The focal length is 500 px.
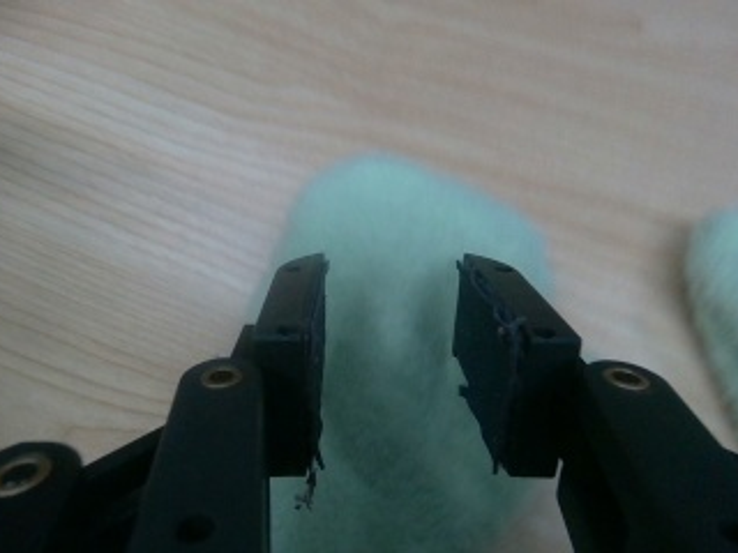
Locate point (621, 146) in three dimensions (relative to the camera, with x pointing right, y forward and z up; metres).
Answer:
(0.084, 0.171, 0.044)

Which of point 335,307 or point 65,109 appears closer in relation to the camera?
point 335,307

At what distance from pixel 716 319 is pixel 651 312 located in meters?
0.01

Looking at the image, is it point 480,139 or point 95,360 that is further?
point 480,139

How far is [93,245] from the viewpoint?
14.1 centimetres

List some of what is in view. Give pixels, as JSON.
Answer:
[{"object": "mitten", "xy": [407, 390]}]

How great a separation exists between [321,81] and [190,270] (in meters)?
0.09

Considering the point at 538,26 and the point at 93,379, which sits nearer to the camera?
the point at 93,379

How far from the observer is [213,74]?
0.587 feet

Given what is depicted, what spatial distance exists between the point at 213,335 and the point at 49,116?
0.10 m

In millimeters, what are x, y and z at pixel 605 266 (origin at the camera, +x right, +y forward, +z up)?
(68, 147, 3)

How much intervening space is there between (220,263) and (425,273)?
0.212 feet

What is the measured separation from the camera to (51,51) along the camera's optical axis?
18.1cm

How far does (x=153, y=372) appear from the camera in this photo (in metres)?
0.12

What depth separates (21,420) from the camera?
0.380 feet

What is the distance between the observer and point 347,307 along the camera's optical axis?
0.10 m

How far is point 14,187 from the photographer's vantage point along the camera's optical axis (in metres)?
0.15

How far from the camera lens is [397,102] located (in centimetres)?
17.6
